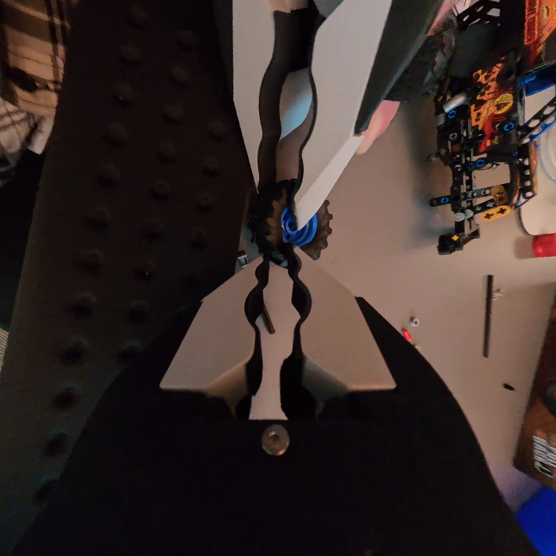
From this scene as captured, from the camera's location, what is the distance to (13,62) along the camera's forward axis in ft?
0.426

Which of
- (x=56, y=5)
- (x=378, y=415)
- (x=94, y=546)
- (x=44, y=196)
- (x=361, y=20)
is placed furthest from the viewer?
(x=56, y=5)

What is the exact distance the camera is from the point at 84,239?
0.114 m

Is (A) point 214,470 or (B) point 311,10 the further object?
(B) point 311,10

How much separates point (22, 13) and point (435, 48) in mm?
213

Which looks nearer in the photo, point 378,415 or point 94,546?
point 94,546

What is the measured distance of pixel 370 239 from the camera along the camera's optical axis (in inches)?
8.13

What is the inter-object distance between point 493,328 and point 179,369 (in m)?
0.355

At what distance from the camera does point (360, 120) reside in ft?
0.319

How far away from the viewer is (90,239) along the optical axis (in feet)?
0.376

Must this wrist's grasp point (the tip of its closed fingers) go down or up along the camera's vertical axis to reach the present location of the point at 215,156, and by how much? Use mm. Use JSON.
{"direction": "up", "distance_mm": 56}

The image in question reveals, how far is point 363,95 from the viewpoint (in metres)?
0.092

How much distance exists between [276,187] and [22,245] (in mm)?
237

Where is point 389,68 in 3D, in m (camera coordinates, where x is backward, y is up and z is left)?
(-0.084, 0.076, -0.040)

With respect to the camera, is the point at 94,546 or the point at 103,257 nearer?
the point at 94,546

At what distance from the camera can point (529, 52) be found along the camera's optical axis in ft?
0.481

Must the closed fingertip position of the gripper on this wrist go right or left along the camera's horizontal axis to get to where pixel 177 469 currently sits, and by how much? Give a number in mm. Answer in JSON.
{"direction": "left", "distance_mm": 20}

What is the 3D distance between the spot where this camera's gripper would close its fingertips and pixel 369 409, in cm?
10.8

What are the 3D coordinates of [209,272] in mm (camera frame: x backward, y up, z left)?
(-137, 3, 40)

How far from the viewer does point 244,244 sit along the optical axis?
164 millimetres

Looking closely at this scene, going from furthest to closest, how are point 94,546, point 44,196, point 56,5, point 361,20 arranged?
1. point 56,5
2. point 44,196
3. point 361,20
4. point 94,546

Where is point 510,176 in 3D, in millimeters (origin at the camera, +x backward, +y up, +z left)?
(-163, 71, -163)

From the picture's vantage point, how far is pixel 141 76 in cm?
12.2

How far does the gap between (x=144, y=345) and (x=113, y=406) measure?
0.071m

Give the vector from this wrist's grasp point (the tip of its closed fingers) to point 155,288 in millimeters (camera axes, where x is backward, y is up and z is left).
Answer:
(27, -21, 67)

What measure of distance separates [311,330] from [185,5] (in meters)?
0.188

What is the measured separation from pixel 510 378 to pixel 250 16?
43.0 centimetres
